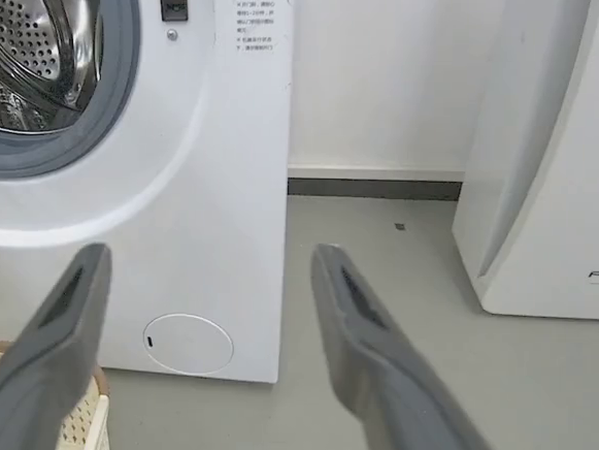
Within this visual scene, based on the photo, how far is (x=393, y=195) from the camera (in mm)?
1077

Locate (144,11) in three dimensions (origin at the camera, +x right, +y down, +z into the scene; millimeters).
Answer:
(-129, -179, 408)

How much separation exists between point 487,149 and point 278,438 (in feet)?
1.646

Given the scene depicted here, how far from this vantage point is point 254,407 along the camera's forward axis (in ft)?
2.145

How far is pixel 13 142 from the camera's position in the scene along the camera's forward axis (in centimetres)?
48.8

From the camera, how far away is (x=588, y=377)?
733 mm

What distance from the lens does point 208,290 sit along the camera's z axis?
55.9cm

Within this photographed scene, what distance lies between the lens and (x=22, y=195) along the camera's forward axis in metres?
0.507

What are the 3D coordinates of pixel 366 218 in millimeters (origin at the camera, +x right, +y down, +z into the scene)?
(125, -14, 1031)

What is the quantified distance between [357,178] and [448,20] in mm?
317

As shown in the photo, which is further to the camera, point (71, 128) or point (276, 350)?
point (276, 350)

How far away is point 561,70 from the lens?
2.038ft

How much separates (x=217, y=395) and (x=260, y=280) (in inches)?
8.32

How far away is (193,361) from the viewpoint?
0.627m

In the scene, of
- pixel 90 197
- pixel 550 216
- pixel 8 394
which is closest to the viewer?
pixel 8 394

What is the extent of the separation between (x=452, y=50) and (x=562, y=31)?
1.077ft

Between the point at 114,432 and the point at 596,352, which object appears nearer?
the point at 114,432

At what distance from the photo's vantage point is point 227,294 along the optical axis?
562mm

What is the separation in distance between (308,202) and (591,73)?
1.875 ft

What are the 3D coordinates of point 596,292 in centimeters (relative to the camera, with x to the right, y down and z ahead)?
(39.9, 9.2, 77.1)

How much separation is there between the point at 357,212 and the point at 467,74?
12.17 inches

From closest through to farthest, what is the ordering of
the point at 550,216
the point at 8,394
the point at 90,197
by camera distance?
the point at 8,394, the point at 90,197, the point at 550,216

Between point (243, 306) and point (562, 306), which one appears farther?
point (562, 306)
